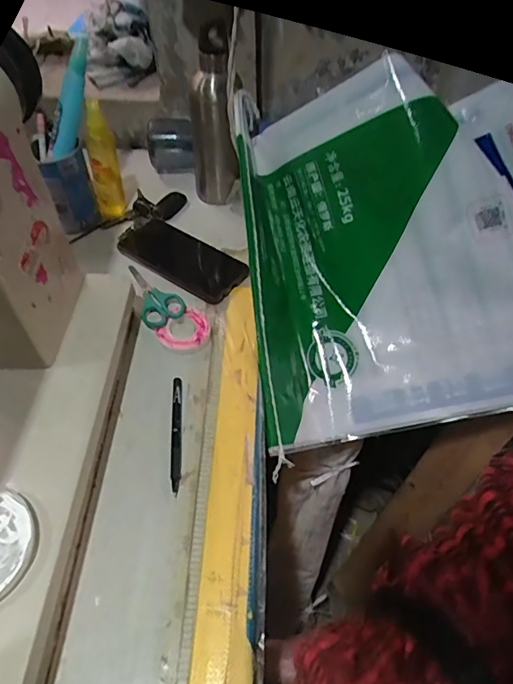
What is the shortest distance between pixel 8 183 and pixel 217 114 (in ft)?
1.057

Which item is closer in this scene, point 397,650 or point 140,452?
point 397,650

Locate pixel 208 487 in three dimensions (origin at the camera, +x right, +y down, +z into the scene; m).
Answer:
(-0.045, 0.135, 0.447)

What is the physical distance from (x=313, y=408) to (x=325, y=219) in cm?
24.6

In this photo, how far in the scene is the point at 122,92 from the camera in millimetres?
775

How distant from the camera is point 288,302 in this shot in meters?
0.624

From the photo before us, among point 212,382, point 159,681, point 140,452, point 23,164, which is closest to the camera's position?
point 159,681

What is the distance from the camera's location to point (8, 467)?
39.7 cm

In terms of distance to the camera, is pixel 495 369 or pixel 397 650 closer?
pixel 397 650

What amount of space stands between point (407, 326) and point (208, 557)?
36.4 cm

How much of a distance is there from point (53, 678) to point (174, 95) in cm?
74.8

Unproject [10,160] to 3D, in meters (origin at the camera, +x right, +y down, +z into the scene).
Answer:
(-0.196, -0.144, 0.383)

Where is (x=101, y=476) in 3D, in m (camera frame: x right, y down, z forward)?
(-0.145, 0.126, 0.449)

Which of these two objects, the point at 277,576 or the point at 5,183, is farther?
the point at 277,576

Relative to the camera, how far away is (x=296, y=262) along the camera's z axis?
25.72 inches

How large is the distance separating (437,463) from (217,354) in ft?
1.316

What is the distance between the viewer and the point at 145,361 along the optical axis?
1.742 feet

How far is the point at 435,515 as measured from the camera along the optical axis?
760mm

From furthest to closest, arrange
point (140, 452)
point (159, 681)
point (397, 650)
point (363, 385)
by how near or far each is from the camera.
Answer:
point (363, 385) → point (140, 452) → point (159, 681) → point (397, 650)

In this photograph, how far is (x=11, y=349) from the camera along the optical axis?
436mm

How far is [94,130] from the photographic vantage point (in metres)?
0.604

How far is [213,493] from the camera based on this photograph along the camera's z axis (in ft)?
1.459

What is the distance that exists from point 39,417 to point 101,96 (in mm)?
599
